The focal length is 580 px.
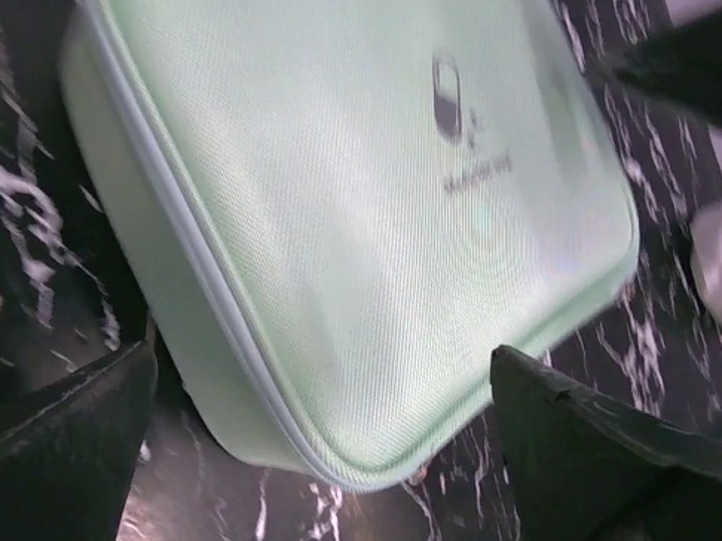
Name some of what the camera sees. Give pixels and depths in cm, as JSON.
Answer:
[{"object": "kit", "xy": [354, 173], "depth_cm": 21.2}]

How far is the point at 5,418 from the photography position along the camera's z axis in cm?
9.0

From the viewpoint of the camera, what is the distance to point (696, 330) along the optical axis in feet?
1.797

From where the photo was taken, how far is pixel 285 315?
7.41 inches

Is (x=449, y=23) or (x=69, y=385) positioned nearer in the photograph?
(x=69, y=385)

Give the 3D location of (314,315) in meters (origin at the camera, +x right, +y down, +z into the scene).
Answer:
(-0.016, 0.015, 0.194)

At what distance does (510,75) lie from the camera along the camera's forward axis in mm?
276

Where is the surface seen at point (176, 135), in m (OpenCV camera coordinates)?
(-0.059, -0.043, 0.182)

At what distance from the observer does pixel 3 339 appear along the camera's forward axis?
220 mm

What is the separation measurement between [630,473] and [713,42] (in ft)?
0.760

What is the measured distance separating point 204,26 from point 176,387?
0.501 ft

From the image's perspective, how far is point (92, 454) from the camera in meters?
0.106

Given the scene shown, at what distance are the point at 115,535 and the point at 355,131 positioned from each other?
154mm

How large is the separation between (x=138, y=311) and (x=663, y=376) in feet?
1.437

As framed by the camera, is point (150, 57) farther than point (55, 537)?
Yes

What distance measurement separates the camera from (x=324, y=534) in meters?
0.287

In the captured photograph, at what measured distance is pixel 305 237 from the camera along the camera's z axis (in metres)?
0.197
